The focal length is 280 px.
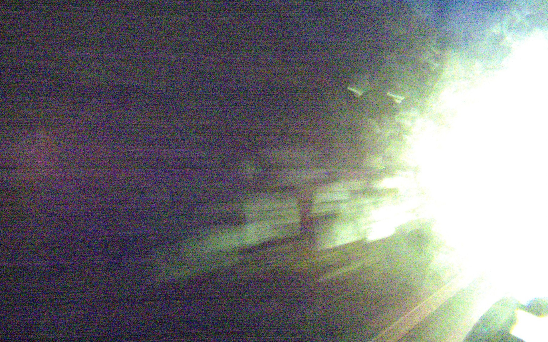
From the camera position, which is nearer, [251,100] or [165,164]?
[165,164]

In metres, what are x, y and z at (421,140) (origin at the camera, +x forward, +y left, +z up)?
(7.56, -4.03, 0.70)

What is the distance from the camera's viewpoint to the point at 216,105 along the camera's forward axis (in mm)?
3650

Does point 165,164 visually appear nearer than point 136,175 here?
No

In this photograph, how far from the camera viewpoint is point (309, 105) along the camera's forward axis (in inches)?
190

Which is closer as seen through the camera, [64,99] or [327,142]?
[64,99]

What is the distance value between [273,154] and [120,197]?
6.76ft

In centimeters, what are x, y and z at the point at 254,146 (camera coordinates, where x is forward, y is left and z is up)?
(397, 22, 29)

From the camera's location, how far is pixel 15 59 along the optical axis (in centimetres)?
244

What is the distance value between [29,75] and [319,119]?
3812 millimetres

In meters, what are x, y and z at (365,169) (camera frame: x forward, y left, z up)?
(5.60, -1.88, -0.04)

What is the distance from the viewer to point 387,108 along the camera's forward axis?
6.98m

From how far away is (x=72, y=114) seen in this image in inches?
102

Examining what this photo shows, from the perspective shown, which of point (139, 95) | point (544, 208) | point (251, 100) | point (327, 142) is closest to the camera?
point (139, 95)

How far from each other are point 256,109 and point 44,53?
237cm

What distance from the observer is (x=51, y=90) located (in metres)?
2.50

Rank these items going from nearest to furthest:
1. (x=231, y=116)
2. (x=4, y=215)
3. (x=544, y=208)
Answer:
(x=4, y=215), (x=231, y=116), (x=544, y=208)

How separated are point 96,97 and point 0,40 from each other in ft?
2.71

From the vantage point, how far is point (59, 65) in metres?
2.66

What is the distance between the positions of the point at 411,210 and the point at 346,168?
2.43 m

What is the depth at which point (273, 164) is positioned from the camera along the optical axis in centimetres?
398

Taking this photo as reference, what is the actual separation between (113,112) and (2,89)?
2.66ft

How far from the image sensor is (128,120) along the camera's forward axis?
296 centimetres
